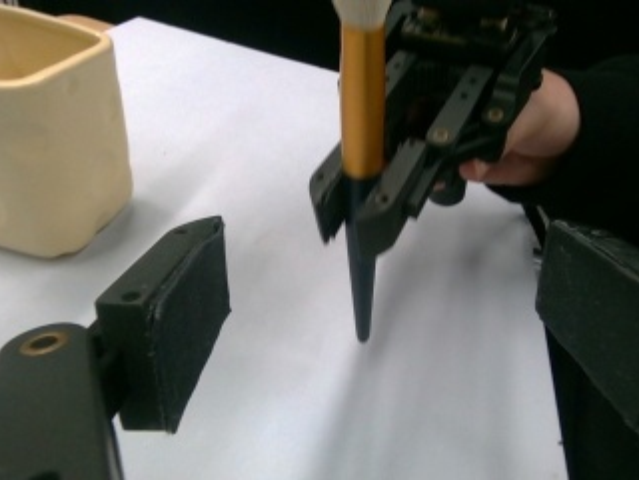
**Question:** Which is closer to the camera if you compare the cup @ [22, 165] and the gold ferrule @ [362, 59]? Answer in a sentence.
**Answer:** Of the gold ferrule @ [362, 59] and the cup @ [22, 165], the one nearer the lens is the gold ferrule.

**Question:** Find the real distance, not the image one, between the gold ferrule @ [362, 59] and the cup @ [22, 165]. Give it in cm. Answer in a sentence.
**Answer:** The 3D distance between the gold ferrule @ [362, 59] and the cup @ [22, 165] comes to 18.5 centimeters.

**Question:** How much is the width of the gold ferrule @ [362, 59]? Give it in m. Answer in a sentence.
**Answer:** Edge to edge, the gold ferrule @ [362, 59] spans 0.012 meters.

